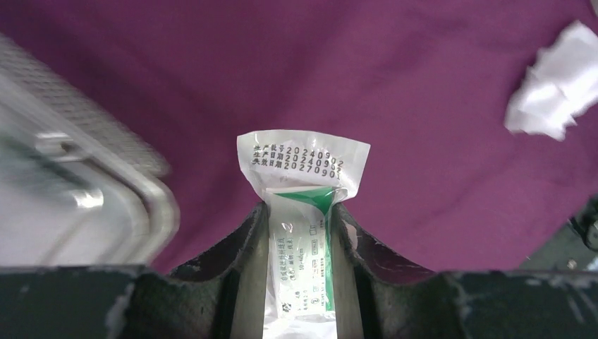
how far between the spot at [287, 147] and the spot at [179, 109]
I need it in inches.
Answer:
roughly 4.4 inches
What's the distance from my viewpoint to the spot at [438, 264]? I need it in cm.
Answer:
roughly 31.3 centimeters
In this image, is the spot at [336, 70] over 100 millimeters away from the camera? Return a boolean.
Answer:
true
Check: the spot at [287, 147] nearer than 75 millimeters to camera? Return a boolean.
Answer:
false
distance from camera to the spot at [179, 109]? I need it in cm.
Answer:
roughly 20.6 centimeters
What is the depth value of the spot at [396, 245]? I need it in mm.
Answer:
roughly 291 millimeters
